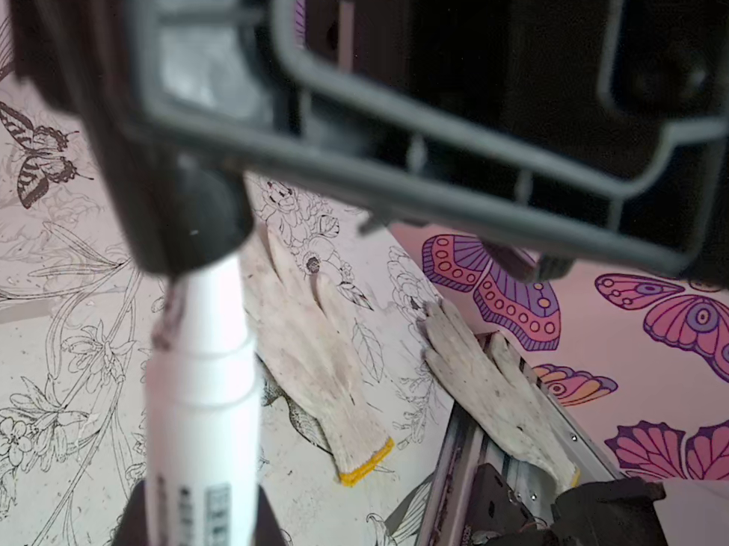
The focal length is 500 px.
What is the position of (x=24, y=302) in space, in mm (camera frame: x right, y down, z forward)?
(-210, 20, 273)

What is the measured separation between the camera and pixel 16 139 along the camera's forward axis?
0.31 meters

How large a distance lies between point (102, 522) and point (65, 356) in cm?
9.2

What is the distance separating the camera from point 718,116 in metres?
0.07

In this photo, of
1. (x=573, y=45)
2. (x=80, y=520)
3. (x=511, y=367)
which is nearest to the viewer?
(x=573, y=45)

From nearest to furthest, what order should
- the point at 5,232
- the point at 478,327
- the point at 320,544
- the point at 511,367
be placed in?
the point at 5,232 → the point at 320,544 → the point at 511,367 → the point at 478,327

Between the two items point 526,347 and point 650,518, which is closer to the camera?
point 650,518

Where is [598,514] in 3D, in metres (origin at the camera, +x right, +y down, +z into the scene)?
(0.145, 0.150, 0.428)

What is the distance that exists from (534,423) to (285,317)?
345mm

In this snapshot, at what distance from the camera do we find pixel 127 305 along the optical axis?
33.2 cm

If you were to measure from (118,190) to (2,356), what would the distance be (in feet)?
0.93

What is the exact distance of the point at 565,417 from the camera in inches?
30.03

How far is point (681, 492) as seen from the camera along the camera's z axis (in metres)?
0.41

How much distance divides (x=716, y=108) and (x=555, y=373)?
71.7 cm

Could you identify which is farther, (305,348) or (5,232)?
(305,348)

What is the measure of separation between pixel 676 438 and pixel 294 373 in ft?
1.72

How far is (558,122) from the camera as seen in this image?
76mm

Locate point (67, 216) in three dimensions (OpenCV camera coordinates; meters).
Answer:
(-0.213, -0.036, 0.323)

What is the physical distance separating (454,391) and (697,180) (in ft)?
1.75

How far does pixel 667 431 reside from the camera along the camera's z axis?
29.43 inches

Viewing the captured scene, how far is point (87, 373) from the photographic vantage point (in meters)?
0.29

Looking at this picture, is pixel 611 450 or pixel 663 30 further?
pixel 611 450

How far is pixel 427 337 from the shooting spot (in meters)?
0.62
